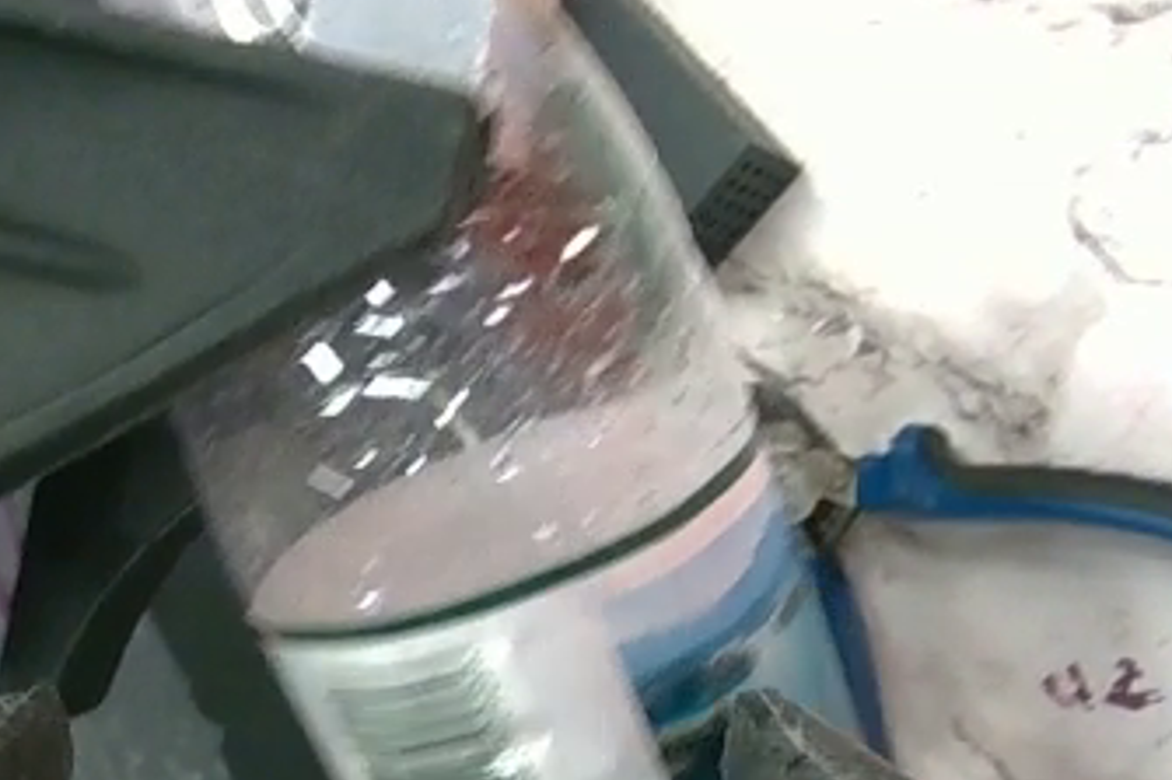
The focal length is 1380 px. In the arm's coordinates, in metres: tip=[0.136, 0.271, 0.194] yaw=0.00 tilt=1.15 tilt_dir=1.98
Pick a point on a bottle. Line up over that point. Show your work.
Bottle: at (509, 540)
Where the gripper would land: (395, 721)
Offset right in the image ~ 0.016 m
Offset up in the image ~ 0.018 m
Image right, in the arm's axes = (cos(yaw), sin(yaw)) = (cos(0.00), sin(0.00)) = (1.000, 0.000)
Image up, in the arm's axes = (-sin(yaw), cos(yaw)) = (0.000, 1.000)
Move = offset right * image right + offset up * image up = 0.016 * (1.000, 0.000) + 0.018 * (0.000, 1.000) = (0.016, 0.018) m
New position = tip + move = (0.136, 0.271) + (0.016, 0.018) = (0.152, 0.289) m
Distance to move = sqrt(0.016**2 + 0.018**2) = 0.024 m
Already lined up (within 0.02 m)? 0.024 >= 0.02, so no
